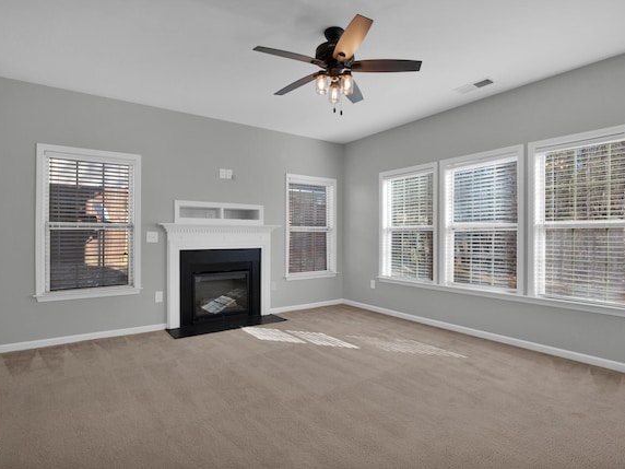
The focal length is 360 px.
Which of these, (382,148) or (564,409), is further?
(382,148)

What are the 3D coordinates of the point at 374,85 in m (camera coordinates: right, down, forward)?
(0.64, -1.54, 3.74)

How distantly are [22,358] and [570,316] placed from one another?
17.2ft

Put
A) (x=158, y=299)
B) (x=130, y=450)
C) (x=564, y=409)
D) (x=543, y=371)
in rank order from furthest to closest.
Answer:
(x=158, y=299)
(x=543, y=371)
(x=564, y=409)
(x=130, y=450)

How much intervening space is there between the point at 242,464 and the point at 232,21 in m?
2.87

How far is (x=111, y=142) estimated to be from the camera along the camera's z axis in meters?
4.11

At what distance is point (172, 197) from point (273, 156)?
1633mm

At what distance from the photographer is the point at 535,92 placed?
12.1 ft

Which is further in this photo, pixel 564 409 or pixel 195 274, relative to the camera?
pixel 195 274

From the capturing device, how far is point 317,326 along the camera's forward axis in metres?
4.67

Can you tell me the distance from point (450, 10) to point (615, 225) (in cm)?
235

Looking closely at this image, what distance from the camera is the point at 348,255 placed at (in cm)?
611

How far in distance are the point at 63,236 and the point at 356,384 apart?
133 inches

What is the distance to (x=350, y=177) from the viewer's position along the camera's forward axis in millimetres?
6069

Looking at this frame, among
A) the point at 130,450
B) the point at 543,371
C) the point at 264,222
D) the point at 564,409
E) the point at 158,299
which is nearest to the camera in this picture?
the point at 130,450

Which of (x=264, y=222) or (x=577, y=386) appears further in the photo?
(x=264, y=222)

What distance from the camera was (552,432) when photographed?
2.21 meters

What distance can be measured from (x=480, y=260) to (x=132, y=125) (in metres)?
4.40

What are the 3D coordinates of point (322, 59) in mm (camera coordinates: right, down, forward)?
(74, -1274, 2628)

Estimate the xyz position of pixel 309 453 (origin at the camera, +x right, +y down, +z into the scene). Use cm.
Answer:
(-2, 121, 199)

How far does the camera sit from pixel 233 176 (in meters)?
5.01

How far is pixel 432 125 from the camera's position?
15.5ft

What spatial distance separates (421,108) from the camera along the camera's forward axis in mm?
4463
